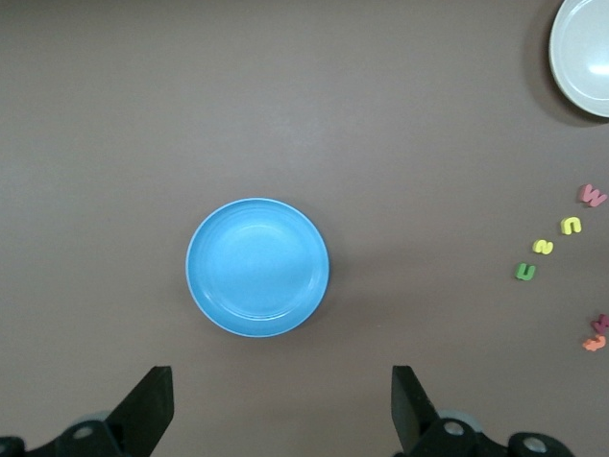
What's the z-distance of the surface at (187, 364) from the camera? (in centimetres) 55.1 centimetres from the camera.
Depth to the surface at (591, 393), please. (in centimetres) It's roughly 56.9 centimetres from the lens.
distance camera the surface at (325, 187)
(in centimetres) 52.9 centimetres.
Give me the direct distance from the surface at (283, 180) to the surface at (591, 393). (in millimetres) 577 millimetres or so.
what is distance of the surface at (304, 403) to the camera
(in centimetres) Looks like 56.0 centimetres.
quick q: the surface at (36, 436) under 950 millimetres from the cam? Yes.
